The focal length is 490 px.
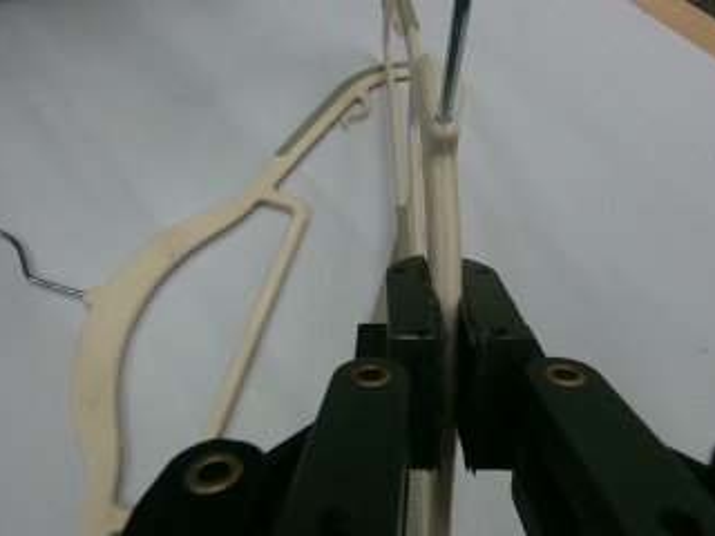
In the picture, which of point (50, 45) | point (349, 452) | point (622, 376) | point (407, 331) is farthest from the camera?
point (50, 45)

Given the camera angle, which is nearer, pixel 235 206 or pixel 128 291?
pixel 128 291

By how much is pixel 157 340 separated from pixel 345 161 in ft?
0.425

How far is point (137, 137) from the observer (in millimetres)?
265

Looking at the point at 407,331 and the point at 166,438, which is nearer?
the point at 407,331

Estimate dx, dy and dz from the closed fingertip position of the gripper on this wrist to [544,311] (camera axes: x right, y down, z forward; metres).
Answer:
(0.071, 0.014, 0.113)

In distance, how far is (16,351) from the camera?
0.203 m

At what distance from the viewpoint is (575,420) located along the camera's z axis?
2.29 inches

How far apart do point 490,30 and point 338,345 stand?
25.9 centimetres

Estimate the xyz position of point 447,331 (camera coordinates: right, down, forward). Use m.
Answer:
(0.016, 0.011, 0.085)

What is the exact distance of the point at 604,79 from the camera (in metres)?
0.318

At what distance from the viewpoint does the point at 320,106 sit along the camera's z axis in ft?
0.915

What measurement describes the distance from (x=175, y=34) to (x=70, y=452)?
247 millimetres

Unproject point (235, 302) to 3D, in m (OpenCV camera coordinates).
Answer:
(-0.053, 0.015, 0.219)

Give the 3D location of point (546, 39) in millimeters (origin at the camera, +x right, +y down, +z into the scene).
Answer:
(135, -164, 336)

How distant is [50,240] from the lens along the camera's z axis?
0.755 ft

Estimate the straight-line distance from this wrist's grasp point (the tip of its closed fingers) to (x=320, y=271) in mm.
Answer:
123

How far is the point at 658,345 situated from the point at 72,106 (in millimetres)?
325

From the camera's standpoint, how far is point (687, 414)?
0.203 meters

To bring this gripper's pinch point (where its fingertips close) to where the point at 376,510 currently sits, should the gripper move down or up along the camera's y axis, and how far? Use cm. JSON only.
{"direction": "down", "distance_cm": 1.7}

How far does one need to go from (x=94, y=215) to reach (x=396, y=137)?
158mm

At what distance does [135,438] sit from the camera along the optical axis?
18.9cm

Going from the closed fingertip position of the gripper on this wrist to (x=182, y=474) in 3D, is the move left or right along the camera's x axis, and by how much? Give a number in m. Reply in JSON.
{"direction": "left", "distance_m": 0.037}

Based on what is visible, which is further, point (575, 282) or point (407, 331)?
point (575, 282)

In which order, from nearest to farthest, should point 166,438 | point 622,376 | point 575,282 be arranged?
point 166,438 < point 622,376 < point 575,282

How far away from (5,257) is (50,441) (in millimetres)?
88

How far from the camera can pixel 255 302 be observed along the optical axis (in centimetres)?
22.0
